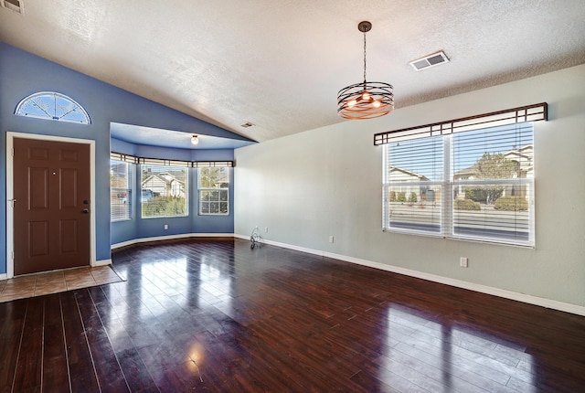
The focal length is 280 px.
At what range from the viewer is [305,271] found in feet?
14.8

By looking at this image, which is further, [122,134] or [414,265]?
[122,134]

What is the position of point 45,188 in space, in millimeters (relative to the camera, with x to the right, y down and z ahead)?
(-3881, -122, 4418)

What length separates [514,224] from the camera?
3.37 metres

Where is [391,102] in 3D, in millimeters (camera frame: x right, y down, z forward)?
(971, -917, 2756)

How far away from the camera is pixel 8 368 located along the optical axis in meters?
2.00

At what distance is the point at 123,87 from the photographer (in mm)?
4980

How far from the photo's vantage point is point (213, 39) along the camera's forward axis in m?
3.44

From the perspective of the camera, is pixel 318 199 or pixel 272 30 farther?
pixel 318 199

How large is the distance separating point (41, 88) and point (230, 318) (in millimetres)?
4586

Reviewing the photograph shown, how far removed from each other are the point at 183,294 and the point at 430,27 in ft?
13.0

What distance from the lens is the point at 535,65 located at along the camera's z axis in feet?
9.96

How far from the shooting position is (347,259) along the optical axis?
16.8 feet

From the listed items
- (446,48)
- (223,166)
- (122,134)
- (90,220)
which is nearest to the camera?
(446,48)

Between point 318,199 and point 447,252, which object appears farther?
point 318,199

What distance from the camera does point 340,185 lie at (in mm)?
5230

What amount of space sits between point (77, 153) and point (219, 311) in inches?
149

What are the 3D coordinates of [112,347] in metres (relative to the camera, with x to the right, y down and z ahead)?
(-1.46, 1.23, 2.28)

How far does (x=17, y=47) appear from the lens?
13.6 ft

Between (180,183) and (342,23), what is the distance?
6262 mm

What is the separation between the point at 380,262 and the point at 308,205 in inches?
74.6

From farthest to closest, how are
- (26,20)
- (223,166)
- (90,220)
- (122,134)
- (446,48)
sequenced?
(223,166) > (122,134) > (90,220) > (26,20) > (446,48)

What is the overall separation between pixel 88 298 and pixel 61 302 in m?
0.25
